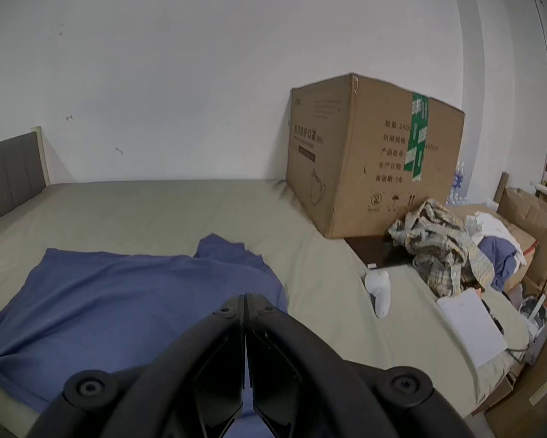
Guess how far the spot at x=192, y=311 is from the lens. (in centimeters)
Measured from the camera, the spot at x=192, y=311 is 39.5 cm away.
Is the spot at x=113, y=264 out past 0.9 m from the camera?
No.
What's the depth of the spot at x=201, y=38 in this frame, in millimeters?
Measured from the camera, the spot at x=201, y=38 is 789 mm away.
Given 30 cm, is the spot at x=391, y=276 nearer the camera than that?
No.
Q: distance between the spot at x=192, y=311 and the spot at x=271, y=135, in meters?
The real-world distance between the spot at x=192, y=311 and the spot at x=271, y=135 is approximately 0.946 m.
